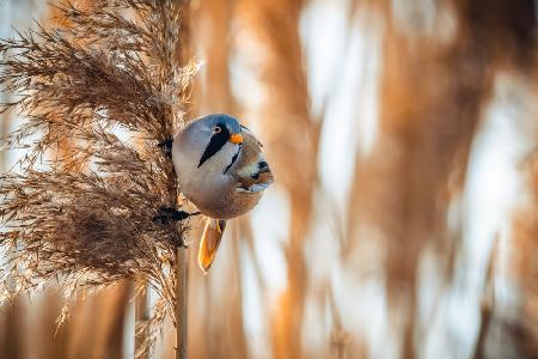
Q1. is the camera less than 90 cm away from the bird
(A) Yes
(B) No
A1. (A)

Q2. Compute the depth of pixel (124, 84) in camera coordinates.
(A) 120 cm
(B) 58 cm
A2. (B)

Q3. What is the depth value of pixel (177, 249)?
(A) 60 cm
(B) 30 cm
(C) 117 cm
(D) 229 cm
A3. (A)

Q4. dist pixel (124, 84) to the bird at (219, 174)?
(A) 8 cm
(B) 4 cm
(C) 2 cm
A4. (A)

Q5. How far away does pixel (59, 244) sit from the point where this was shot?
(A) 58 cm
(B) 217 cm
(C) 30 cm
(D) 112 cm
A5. (A)

